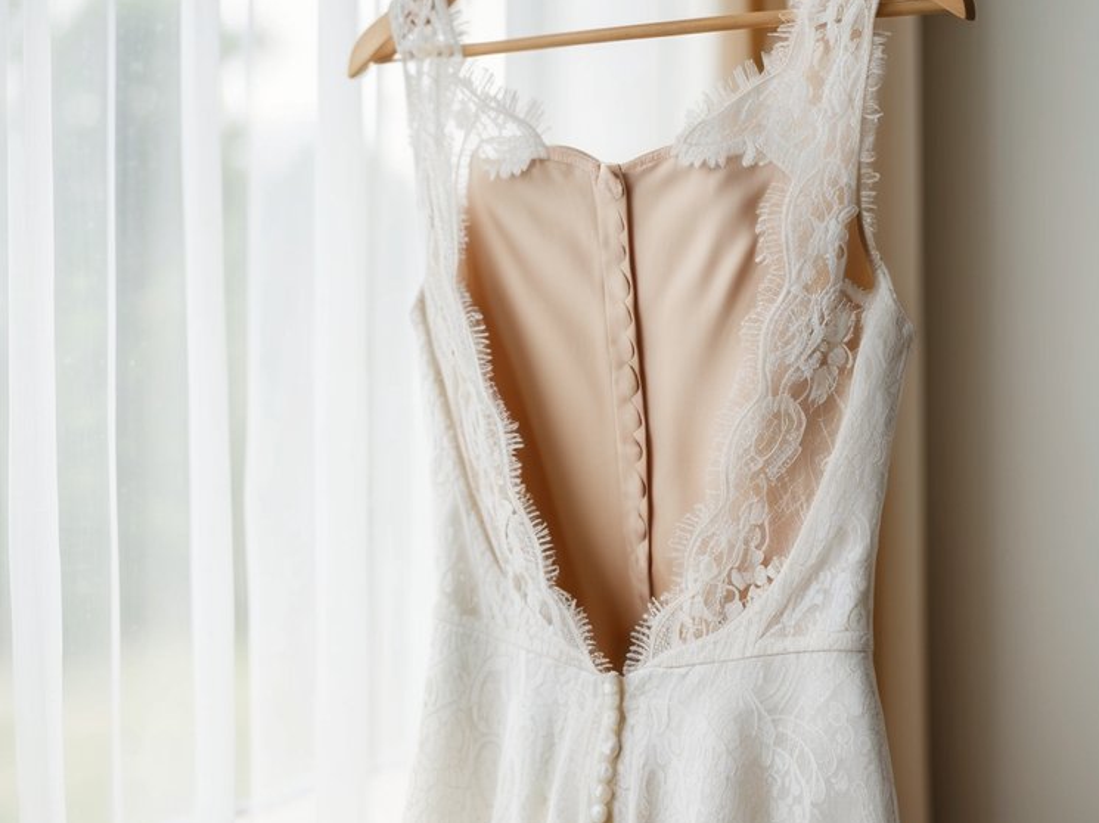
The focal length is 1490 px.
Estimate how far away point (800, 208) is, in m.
0.967
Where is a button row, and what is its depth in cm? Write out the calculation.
Position in the image: (626, 373)
Endpoints: (608, 165), (643, 602)
Span in the image = sqrt((643 - 608)**2 + (602 - 165)**2) = 438 px
Physical span ~ 31.0 cm
Depth = focal length * physical span / span in the image = 1490 * 31.0 / 438 = 105.5 cm
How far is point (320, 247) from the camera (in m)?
1.269
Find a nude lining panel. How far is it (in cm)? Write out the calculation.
Position in the image: (614, 351)
Endpoints: (614, 165), (617, 664)
Span in the image = sqrt((617 - 614)**2 + (664 - 165)**2) = 499 px
Physical span ~ 35.5 cm
Depth = focal length * physical span / span in the image = 1490 * 35.5 / 499 = 106.0 cm
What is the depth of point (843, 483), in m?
0.953
